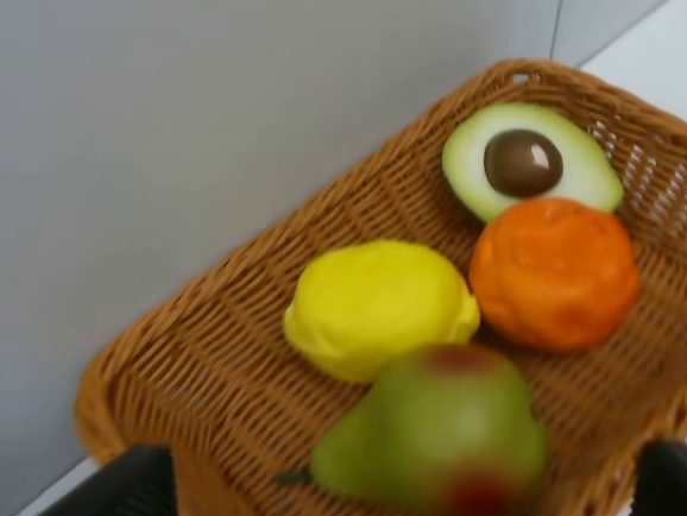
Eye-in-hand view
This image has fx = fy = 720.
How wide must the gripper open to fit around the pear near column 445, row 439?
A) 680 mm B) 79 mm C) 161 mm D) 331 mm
B)
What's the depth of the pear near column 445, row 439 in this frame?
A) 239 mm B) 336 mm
A)
